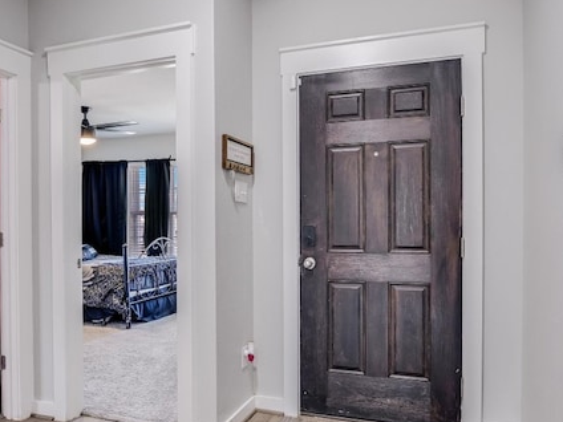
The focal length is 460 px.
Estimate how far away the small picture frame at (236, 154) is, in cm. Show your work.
Endpoints: (223, 134), (252, 174)
Actual span ~ 27.9 cm
Span in the image = sqrt((252 - 223)**2 + (174 - 134)**2) = 49 px
Depth = focal length * actual span / span in the image = 460 * 27.9 / 49 = 261.9 cm
